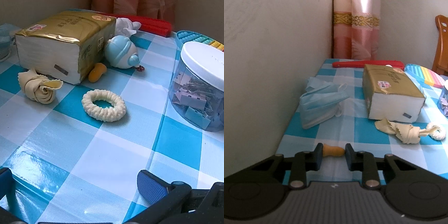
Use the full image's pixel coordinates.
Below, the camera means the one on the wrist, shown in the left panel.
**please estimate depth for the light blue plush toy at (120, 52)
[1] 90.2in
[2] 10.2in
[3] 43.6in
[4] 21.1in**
2

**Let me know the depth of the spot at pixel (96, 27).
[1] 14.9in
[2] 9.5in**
2

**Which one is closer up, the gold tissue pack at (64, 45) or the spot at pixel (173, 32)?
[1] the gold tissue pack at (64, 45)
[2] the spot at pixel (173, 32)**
1

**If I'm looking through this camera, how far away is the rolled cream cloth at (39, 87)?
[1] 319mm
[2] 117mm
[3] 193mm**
3

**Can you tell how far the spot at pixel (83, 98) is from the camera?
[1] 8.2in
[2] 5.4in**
1

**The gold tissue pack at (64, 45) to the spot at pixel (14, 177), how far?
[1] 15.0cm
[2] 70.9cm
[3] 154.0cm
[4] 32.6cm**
1

